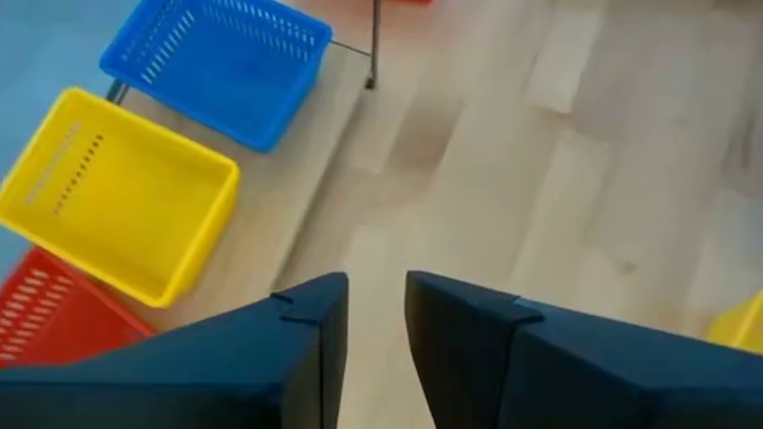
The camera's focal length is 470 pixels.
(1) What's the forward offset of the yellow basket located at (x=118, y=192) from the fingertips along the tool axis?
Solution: 10.6 inches
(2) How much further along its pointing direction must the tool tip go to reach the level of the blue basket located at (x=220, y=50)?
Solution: 14.0 inches
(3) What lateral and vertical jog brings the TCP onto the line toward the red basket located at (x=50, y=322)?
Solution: left 9.2 inches, down 5.8 inches
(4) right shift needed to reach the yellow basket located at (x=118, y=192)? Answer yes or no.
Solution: no
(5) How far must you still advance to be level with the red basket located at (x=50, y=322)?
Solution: 8.6 inches
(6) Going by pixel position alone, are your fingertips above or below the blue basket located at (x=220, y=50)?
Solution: below
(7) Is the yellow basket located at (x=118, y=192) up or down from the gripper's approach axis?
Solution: down
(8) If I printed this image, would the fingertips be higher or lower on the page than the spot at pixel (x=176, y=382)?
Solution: higher
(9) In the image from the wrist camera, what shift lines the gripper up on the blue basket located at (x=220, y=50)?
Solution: left 4.5 inches, up 2.2 inches
